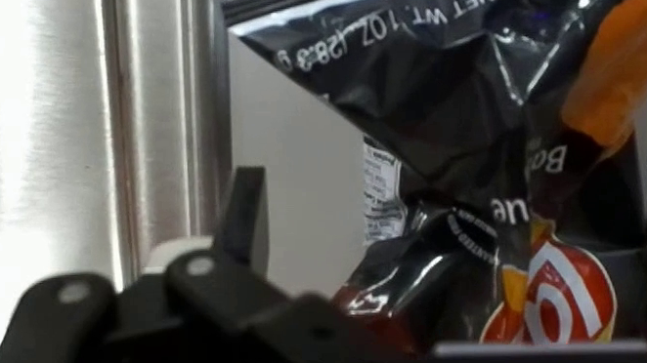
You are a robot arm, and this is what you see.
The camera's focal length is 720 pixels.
How far does the camera sit from the spot at pixel 62,262 in cm? Round it.
38 cm

Camera distance of the spot at pixel 236,296 in cm? Round it.
11 cm

Can you see whether the spot at pixel 634,359 or the spot at pixel 206,257 is farther from the camera?
the spot at pixel 206,257

does the camera sit more than 20 cm from the spot at pixel 12,16
yes

Depth estimate for the spot at pixel 30,136, please. Answer in cm. Round it.
35 cm

